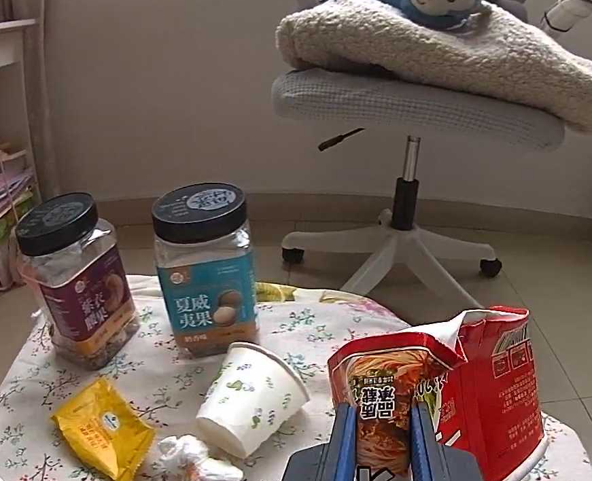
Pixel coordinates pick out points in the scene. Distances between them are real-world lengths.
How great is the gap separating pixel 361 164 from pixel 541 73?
2.618 ft

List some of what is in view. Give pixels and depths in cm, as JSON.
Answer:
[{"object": "yellow sachet", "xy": [103, 433], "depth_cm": 33.5}, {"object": "torn red noodle packet", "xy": [460, 395], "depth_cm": 14.8}, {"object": "small tissue ball", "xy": [202, 467], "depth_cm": 28.5}, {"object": "office chair", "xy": [412, 96], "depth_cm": 57.3}, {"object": "paper cup", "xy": [249, 402], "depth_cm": 31.8}]

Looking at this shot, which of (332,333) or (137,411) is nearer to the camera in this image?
(137,411)

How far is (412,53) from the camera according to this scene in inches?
21.83

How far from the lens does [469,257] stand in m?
1.014

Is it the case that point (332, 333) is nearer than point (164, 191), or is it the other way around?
point (332, 333)

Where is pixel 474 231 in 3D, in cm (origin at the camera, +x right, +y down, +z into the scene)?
(59.4, -4.3, 132.0)

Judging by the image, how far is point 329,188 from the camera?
4.369 ft

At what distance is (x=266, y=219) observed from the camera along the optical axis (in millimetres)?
1363

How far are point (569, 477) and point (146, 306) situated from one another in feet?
1.677

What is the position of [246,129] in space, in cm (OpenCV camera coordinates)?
(-15.9, -34.0, 125.2)

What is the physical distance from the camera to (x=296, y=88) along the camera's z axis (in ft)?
2.017

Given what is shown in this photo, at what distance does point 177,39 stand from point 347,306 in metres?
1.020

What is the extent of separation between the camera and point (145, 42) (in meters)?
1.118

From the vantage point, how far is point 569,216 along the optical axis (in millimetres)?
1286

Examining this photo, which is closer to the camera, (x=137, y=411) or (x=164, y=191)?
(x=137, y=411)

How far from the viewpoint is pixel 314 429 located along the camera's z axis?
0.348 meters

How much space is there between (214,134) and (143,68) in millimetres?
324
